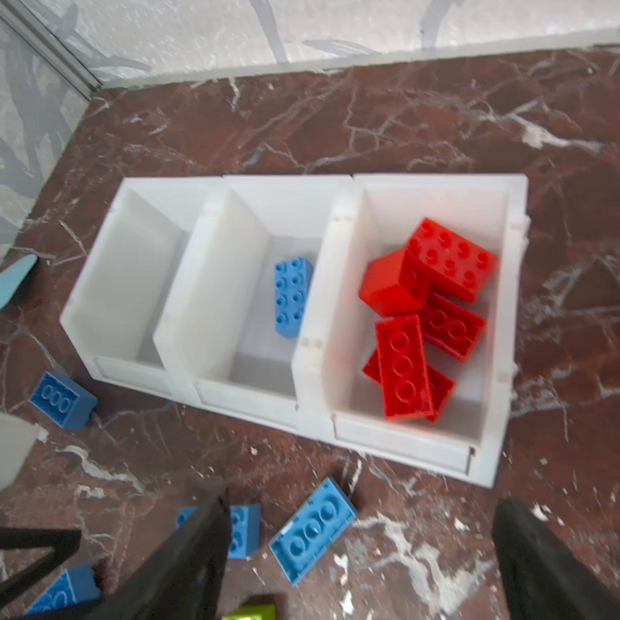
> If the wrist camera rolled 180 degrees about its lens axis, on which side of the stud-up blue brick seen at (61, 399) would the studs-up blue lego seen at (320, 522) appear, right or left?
left
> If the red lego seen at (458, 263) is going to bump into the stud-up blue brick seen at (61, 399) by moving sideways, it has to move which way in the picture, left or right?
left
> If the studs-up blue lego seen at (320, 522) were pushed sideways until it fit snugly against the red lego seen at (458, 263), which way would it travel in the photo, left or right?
right
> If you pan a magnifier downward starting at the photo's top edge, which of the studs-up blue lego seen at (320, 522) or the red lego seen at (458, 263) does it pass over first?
the red lego
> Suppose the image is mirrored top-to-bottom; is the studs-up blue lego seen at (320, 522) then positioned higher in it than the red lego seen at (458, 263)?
yes
